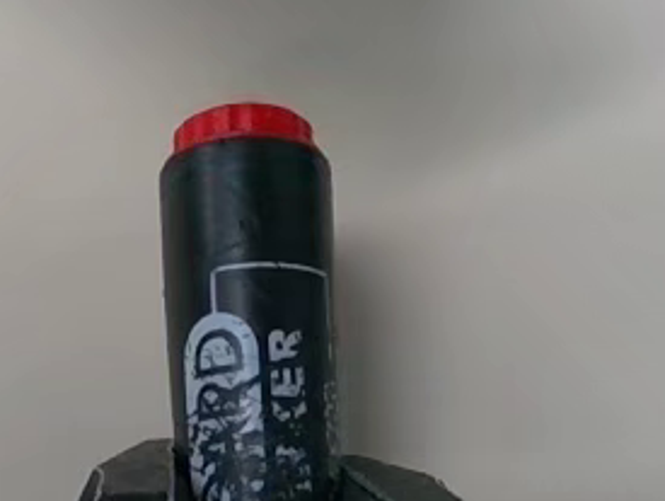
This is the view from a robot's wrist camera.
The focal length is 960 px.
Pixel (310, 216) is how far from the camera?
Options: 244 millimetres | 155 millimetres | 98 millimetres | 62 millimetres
98 millimetres
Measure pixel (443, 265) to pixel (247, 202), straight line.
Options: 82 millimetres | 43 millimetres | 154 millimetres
43 millimetres
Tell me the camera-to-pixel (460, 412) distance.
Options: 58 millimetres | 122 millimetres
122 millimetres
